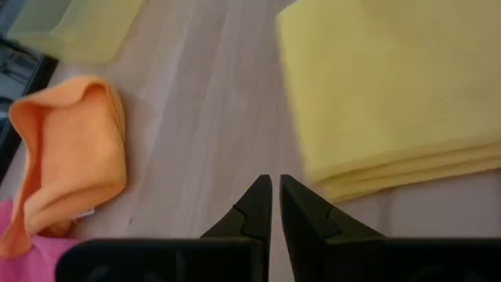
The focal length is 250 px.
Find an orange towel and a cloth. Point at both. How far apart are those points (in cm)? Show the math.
Orange towel: at (68, 121), depth: about 25.5 cm
Cloth: at (32, 267), depth: about 23.6 cm
Gap in the image plane: about 14.0 cm
Depth gap = 25.5 - 23.6 = 1.9 cm
Distance = sqrt(gap in the image plane^2 + depth gap^2) = sqrt(14.0^2 + 1.9^2) = 14.1 cm
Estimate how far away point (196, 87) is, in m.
0.232
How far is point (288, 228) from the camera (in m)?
0.089
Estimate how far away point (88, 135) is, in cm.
24.2
